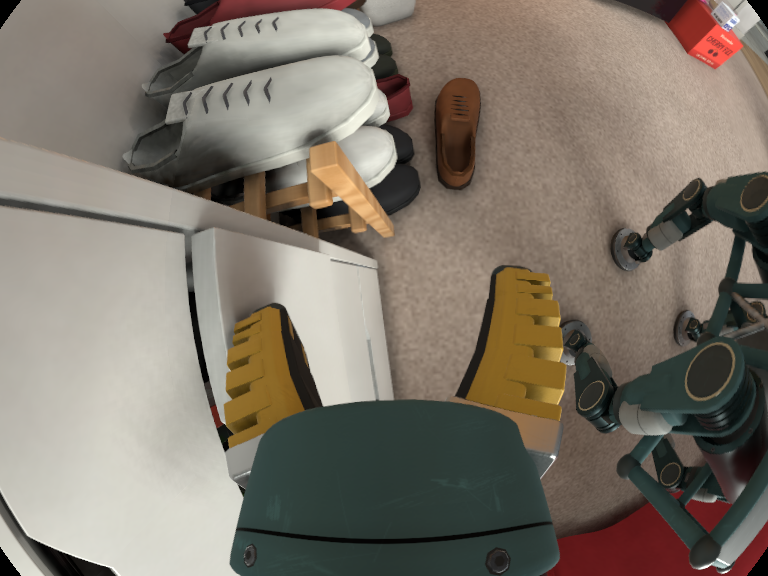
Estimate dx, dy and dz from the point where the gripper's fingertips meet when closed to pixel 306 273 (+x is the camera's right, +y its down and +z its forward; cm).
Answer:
(-5.8, -2.5, 7.6)

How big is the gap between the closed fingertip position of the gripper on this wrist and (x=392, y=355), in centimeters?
46.3

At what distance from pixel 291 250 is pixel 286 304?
0.04m

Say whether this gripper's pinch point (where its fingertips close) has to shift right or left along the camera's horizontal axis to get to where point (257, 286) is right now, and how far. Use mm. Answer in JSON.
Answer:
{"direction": "left", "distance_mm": 67}

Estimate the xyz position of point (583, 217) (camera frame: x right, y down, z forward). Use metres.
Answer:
(0.434, -0.153, 0.487)

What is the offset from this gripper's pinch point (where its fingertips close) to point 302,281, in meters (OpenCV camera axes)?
(-0.058, -0.019, 0.068)

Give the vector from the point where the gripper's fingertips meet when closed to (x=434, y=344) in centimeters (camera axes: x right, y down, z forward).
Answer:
(9.9, 9.9, 43.1)

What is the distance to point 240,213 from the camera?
0.14 meters

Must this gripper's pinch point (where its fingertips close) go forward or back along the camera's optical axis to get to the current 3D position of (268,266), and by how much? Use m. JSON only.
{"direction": "forward", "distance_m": 0.027}

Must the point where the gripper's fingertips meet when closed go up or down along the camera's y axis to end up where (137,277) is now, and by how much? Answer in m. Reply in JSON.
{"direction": "up", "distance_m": 0.018}

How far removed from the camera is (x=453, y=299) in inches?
21.27

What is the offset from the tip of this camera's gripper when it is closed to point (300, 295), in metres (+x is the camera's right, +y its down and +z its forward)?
(-0.058, -0.010, 0.062)

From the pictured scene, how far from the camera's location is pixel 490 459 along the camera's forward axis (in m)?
0.04

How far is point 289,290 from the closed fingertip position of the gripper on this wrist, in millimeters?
78

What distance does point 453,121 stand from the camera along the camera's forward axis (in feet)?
1.45

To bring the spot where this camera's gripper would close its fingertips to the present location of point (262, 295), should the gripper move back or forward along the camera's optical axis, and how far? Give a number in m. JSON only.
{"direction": "forward", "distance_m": 0.018}

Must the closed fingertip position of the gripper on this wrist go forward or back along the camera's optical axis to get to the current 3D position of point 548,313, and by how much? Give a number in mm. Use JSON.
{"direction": "back", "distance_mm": 41}

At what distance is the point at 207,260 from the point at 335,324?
0.15 meters

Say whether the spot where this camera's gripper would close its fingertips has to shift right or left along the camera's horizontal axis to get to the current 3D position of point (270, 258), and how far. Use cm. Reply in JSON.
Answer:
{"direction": "left", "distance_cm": 6.6}
